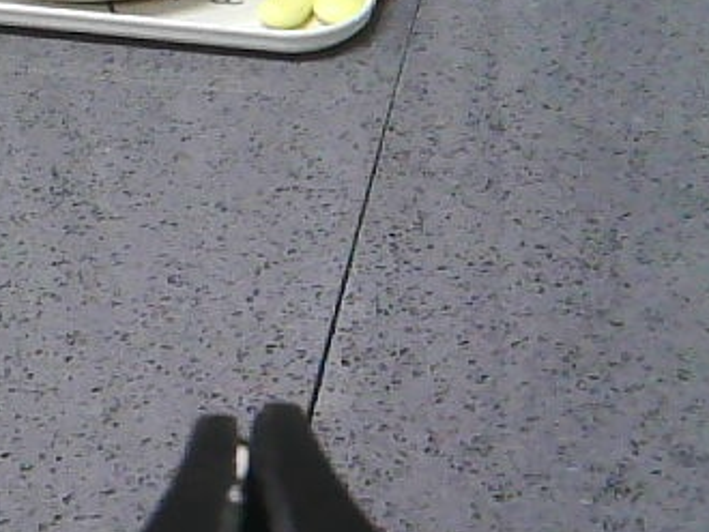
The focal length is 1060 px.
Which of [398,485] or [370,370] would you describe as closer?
[398,485]

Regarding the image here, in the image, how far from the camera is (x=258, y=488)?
0.095 metres

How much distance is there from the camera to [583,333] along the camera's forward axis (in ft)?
1.099

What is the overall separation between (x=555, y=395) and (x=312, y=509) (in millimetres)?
235

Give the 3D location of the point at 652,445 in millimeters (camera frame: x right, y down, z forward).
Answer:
(80, 48, 304)

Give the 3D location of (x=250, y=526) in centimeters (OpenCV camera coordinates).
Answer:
(-0.9, 2.2, 9.0)

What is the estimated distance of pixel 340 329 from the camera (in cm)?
33.5

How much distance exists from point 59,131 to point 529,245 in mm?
189

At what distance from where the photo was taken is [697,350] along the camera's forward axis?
0.330 metres

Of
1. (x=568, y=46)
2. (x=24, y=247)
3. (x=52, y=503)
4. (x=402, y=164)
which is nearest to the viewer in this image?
(x=52, y=503)

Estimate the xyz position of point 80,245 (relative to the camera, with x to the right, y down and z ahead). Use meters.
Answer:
(-0.096, -0.007, 0.363)

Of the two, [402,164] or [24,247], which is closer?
[24,247]

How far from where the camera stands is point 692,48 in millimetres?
457

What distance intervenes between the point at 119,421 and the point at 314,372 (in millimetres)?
60

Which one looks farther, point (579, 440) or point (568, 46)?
point (568, 46)

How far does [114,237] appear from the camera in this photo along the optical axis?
1.201 ft

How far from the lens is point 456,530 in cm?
28.3

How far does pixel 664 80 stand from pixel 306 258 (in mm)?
177

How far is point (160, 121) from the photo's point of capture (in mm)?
420

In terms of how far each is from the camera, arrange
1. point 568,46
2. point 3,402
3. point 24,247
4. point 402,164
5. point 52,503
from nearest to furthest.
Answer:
point 52,503
point 3,402
point 24,247
point 402,164
point 568,46

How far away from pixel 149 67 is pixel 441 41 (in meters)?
0.128

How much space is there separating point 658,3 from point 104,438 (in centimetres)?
32.3

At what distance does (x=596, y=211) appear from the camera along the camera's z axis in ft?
1.242
